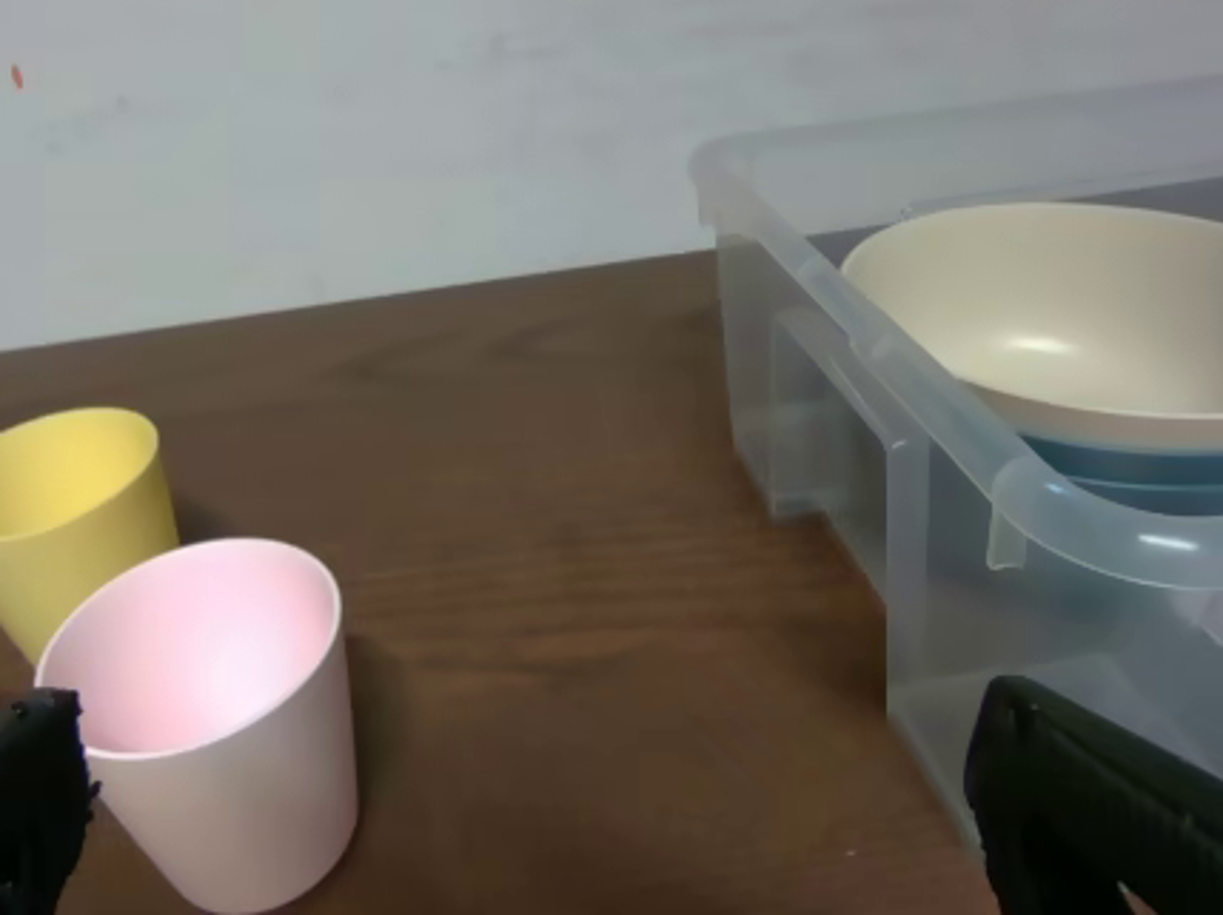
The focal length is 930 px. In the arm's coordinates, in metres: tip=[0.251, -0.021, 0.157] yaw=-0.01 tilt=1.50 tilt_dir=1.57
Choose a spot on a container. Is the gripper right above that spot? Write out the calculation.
Container: at (1215, 625)
Going straight down, the gripper lands: below the picture
Error right in the picture ≈ 0.139 m
Error up in the picture ≈ 0.073 m
Picture right, in the arm's axes = (cos(yaw), sin(yaw)) = (cos(-0.01), sin(-0.01)) = (1.000, -0.010)
Picture up, in the arm's axes = (-sin(yaw), cos(yaw)) = (0.010, 1.000)
Move = error right × picture right + error up × picture up = 0.139 × (1.000, -0.010) + 0.073 × (0.010, 1.000) = (0.140, 0.072) m
Target = tip + move = (0.251, -0.021) + (0.140, 0.072) = (0.391, 0.051) m
Distance to move = √(0.140² + 0.072²) = 0.157 m
Lined up (within 0.02 m)? 0.157 ≥ 0.02, so no
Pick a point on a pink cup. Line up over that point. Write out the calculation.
Pink cup: at (195, 654)
Going straight down, the gripper lands: below the picture
Error right in the picture ≈ -0.103 m
Error up in the picture ≈ 0.135 m
Picture right, in the arm's axes = (cos(yaw), sin(yaw)) = (cos(-0.01), sin(-0.01)) = (1.000, -0.010)
Picture up, in the arm's axes = (-sin(yaw), cos(yaw)) = (0.010, 1.000)
Move = error right × picture right + error up × picture up = -0.103 × (1.000, -0.010) + 0.135 × (0.010, 1.000) = (-0.102, 0.136) m
Target = tip + move = (0.251, -0.021) + (-0.102, 0.136) = (0.149, 0.115) m
Distance to move = √((-0.102)² + 0.136²) = 0.170 m
Lined up already (within 0.02 m)? 0.170 ≥ 0.02, so no
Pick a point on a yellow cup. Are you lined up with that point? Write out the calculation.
Yellow cup: at (55, 463)
Going straight down, the gripper lands: below the picture
Error right in the picture ≈ -0.177 m
Error up in the picture ≈ 0.218 m
Picture right, in the arm's axes = (cos(yaw), sin(yaw)) = (cos(-0.01), sin(-0.01)) = (1.000, -0.010)
Picture up, in the arm's axes = (-sin(yaw), cos(yaw)) = (0.010, 1.000)
Move = error right × picture right + error up × picture up = -0.177 × (1.000, -0.010) + 0.218 × (0.010, 1.000) = (-0.175, 0.220) m
Target = tip + move = (0.251, -0.021) + (-0.175, 0.220) = (0.076, 0.199) m
Distance to move = √((-0.175)² + 0.220²) = 0.281 m
Lined up (within 0.02 m)? 0.281 ≥ 0.02, so no
